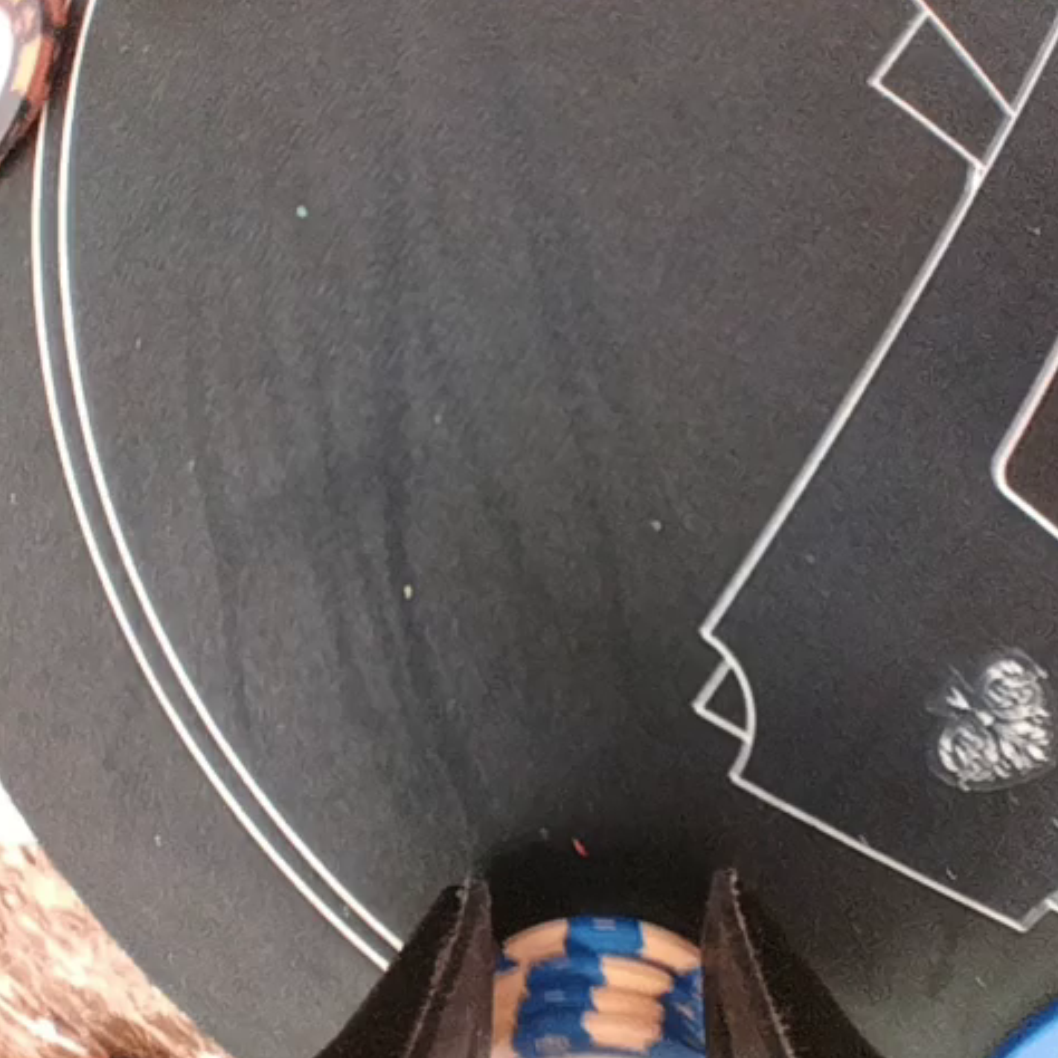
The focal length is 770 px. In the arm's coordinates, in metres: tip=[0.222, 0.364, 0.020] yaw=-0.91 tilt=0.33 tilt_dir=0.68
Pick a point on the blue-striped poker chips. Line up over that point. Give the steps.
Blue-striped poker chips: at (583, 994)
Where the gripper would land: (598, 907)
Error right in the image ≈ -0.001 m
Error up in the image ≈ -0.009 m
Image right, in the arm's axes = (cos(yaw), sin(yaw)) = (cos(-0.91), sin(-0.91)) = (0.614, -0.790)
Image up, in the arm's axes = (-sin(yaw), cos(yaw)) = (0.790, 0.614)
Move = error right · image right + error up · image up = -0.001 · (0.614, -0.790) + (-0.009) · (0.790, 0.614) = (-0.008, -0.005) m
Target = tip + move = (0.222, 0.364) + (-0.008, -0.005) = (0.214, 0.359) m
Distance to move = √((-0.008)² + (-0.005)²) = 0.009 m
Already lined up (within 0.02 m)? 0.009 < 0.02, so yes
